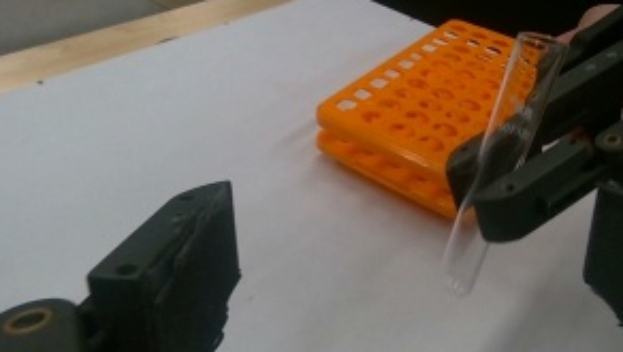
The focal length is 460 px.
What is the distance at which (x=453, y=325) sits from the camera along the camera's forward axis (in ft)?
0.82

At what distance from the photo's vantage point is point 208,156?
35.3 cm

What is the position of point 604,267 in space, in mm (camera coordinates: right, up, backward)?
(59, -18, -86)

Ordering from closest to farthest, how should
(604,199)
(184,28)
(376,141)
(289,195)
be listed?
(604,199)
(376,141)
(289,195)
(184,28)

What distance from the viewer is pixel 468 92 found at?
14.05 inches

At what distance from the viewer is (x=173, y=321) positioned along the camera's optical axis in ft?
0.25

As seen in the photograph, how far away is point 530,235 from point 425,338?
121mm

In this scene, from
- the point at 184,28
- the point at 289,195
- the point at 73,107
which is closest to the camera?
the point at 289,195

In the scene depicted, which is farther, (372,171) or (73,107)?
(73,107)

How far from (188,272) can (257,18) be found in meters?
0.52

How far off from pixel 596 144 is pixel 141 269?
134 millimetres

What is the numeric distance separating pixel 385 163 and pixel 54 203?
0.21 metres

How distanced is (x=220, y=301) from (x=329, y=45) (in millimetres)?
453

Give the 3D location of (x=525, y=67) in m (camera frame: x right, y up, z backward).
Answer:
(0.060, 0.031, -0.126)

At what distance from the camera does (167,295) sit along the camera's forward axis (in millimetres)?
73

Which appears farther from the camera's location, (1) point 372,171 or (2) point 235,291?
(1) point 372,171

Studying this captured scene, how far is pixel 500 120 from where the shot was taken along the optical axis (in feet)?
0.45

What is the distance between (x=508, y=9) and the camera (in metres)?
1.07

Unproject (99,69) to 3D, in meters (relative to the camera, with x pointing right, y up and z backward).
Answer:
(-0.187, 0.094, -0.438)

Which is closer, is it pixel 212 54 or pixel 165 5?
pixel 212 54

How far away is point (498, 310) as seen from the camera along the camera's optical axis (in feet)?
0.85

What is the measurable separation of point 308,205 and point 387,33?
1.032 ft

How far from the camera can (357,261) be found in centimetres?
28.3
